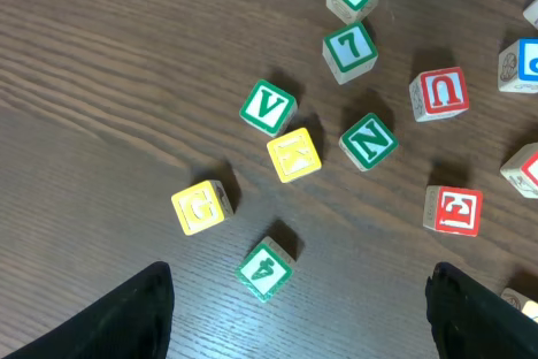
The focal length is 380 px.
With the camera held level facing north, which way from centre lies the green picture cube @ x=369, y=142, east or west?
east
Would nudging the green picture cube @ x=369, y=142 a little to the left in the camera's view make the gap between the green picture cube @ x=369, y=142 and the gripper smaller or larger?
smaller
